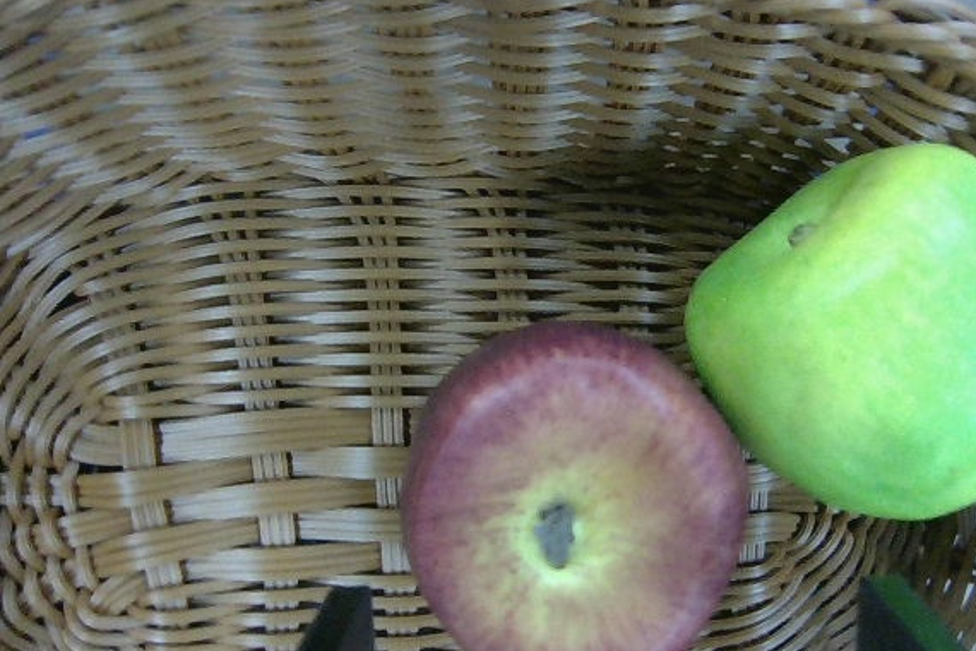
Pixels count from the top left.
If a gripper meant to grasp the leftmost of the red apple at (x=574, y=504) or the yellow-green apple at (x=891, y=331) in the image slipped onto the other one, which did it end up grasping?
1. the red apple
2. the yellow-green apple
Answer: 2
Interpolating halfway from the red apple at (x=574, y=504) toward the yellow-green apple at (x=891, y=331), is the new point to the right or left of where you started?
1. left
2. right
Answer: 2
